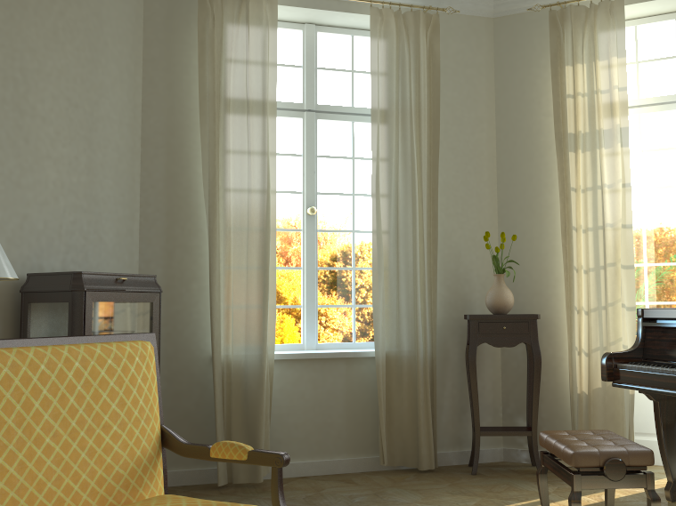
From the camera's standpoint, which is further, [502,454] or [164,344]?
[502,454]

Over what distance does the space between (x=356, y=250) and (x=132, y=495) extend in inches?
146

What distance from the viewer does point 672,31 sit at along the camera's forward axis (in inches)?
230

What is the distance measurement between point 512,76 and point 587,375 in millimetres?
2385

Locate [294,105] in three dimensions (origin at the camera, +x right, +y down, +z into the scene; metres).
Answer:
(-0.33, -1.14, 6.09)

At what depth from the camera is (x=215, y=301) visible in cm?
531

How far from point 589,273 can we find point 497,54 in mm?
1922

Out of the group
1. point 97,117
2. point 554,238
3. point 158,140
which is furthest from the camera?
point 554,238

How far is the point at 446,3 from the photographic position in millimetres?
6087

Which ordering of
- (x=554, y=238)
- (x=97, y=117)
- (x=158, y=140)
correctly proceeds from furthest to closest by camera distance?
(x=554, y=238) > (x=158, y=140) > (x=97, y=117)

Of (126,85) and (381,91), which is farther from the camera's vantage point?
(381,91)

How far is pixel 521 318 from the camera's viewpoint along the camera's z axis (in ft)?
18.2

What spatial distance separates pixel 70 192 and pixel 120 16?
1.30 m

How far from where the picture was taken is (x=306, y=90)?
6.10 meters

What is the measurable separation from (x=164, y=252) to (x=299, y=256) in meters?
1.06

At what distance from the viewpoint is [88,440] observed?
8.23 ft

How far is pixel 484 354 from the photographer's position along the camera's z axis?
6.02 m

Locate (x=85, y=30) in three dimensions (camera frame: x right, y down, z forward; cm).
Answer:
(-160, -142, 510)

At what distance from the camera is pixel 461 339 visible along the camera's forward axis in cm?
598

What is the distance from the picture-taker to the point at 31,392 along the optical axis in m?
2.36

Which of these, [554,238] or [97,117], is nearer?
[97,117]

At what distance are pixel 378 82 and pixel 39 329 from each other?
9.45 ft

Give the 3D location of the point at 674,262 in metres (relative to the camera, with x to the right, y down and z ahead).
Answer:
(2.50, 0.07, 5.74)
